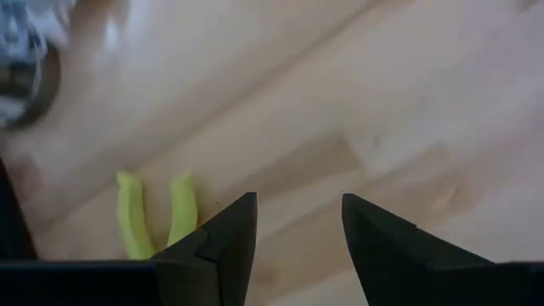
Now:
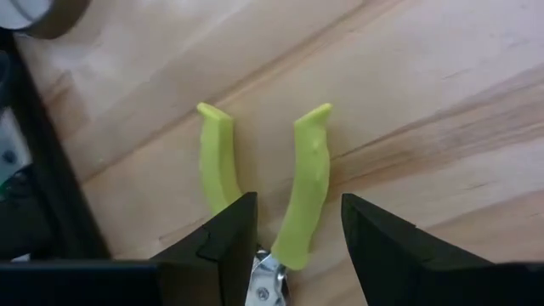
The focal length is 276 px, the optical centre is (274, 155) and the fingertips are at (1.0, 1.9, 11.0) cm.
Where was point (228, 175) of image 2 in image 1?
[137, 222]
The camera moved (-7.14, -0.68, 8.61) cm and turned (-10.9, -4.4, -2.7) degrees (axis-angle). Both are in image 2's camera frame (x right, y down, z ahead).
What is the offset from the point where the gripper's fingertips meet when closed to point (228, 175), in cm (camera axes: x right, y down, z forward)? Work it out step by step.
Same point in image 1: (137, 222)
Lens distortion: small
Without the rotation = (137, 222) rotated by (10.9, 4.4, 2.7) degrees = (164, 161)
Parallax in x = 164 - 228 = -64 px
Pixels from centre = 164 - 274 = -110 px
Depth = (focal length * move right - pixels from centre * move ahead) / parallax = (276 * (-7.14) - (-110) * 8.61) / (-64) = (-1970.64 - (-947.1)) / (-64) = -1023.54 / (-64) = 16.0 cm
Right of the camera = (x - centre x) * depth / focal length = (228 - 274) * 16.0 / 276 = -2.7 cm
Down from the camera = (y - centre y) * depth / focal length = (175 - 155) * 16.0 / 276 = 1.2 cm
From the fingertips = (right, down, depth) - fingertips = (-2.7, 1.2, 16.0) - (1.0, 1.9, 11.0) = (-3.7, -0.7, 5.0) cm
Between the fingers? no
